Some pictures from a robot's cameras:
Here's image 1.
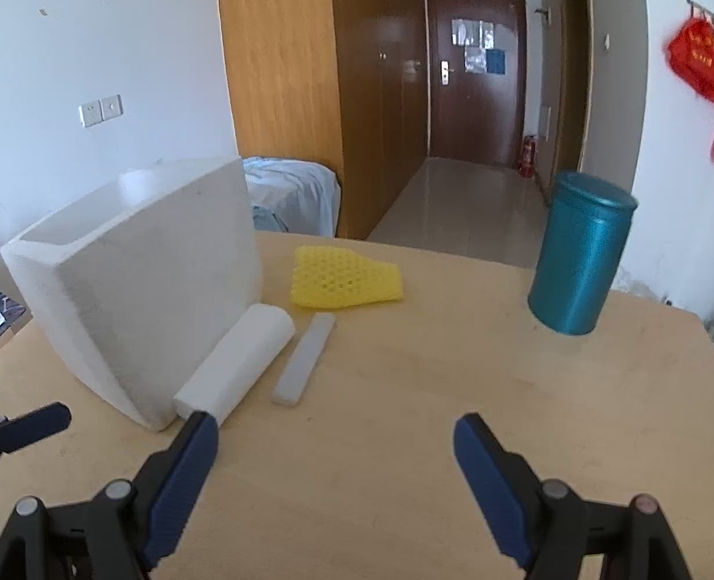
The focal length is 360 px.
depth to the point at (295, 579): 15 cm
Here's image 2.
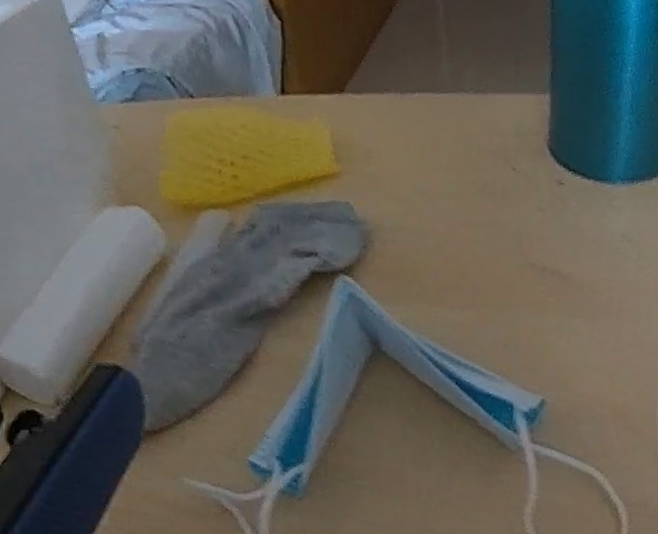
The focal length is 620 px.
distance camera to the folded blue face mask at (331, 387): 24 cm
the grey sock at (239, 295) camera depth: 31 cm
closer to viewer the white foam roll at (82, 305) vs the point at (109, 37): the white foam roll at (82, 305)
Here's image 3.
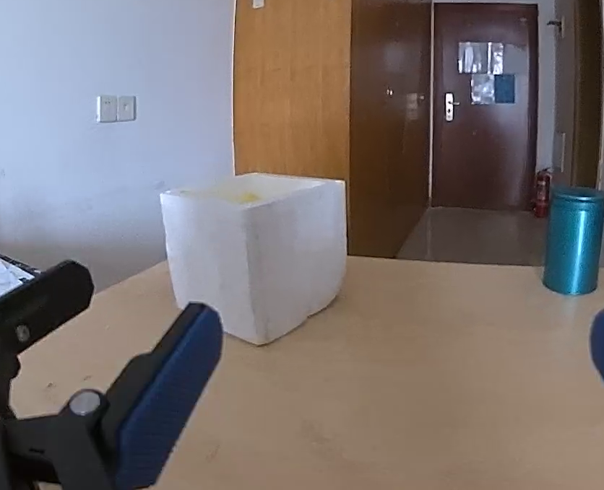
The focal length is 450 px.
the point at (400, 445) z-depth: 33 cm
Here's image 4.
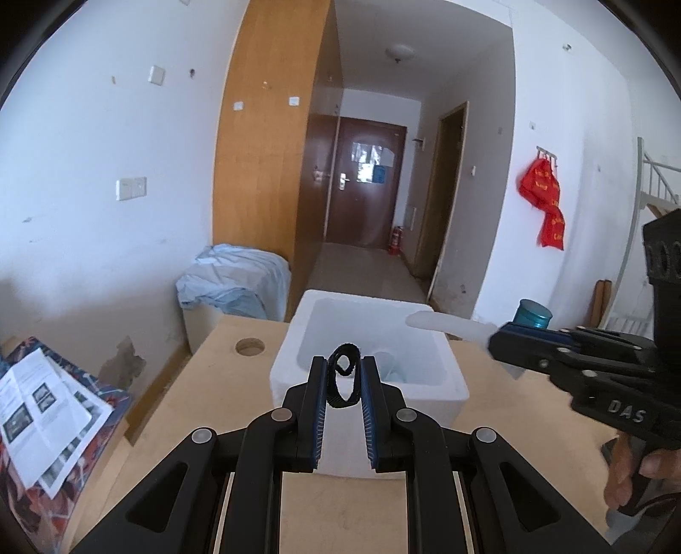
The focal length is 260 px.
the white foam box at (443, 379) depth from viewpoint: 22 cm
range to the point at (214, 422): 31 cm
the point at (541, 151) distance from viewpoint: 116 cm
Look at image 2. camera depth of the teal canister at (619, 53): 30 cm
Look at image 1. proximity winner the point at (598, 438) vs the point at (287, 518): the point at (287, 518)
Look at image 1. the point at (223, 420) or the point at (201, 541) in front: the point at (201, 541)
